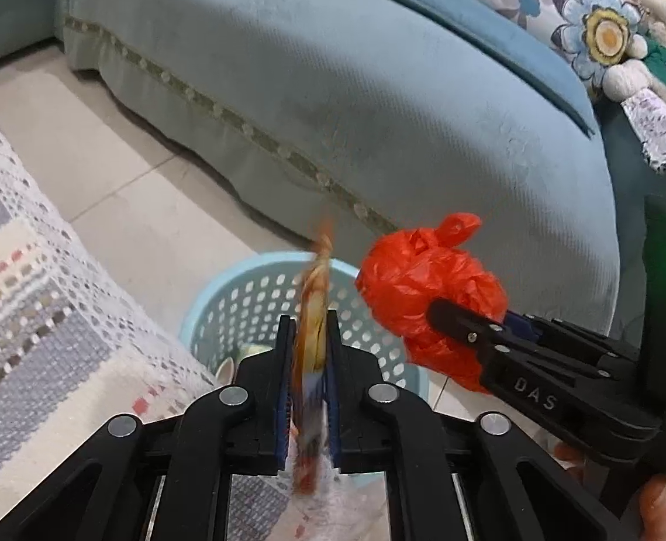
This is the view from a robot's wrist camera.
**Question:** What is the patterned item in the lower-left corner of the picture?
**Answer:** It is a woven cloth with a white lace edge.

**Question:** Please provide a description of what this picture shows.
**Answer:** Black gripper jaws hold a blurred, colourful wrapper-like item above a perforated light blue basket, while another gripper marked "DAS" holds a crumpled red plastic bag near a sofa-like piece of furniture with a blue fabric cover.

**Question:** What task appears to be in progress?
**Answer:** Items that look like rubbish appear to be being put into a basket.

**Question:** Find the depth of the light blue basket at column 223, row 312.
**Answer:** Roughly 40.1 centimeters

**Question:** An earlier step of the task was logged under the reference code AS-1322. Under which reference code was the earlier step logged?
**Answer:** AS-1322

